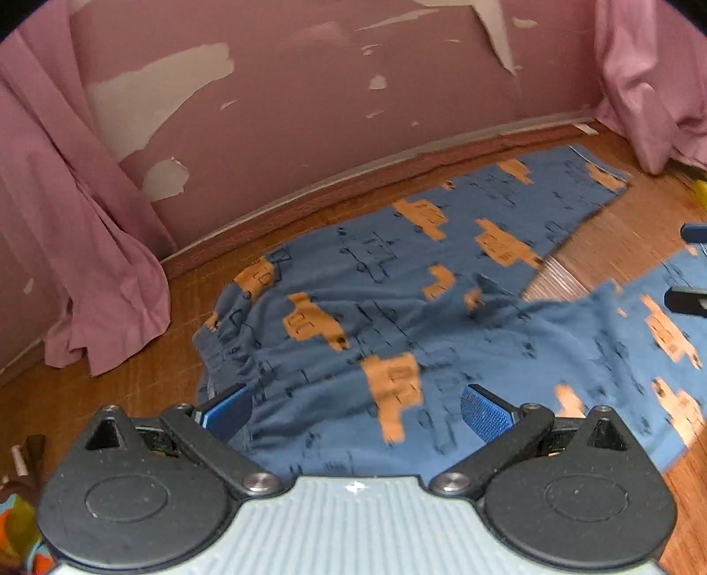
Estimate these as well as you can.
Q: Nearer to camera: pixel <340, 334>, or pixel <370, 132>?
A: Pixel <340, 334>.
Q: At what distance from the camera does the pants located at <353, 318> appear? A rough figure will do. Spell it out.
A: Thirty centimetres.
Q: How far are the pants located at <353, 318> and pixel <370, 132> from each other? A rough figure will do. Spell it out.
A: Thirty-six centimetres.
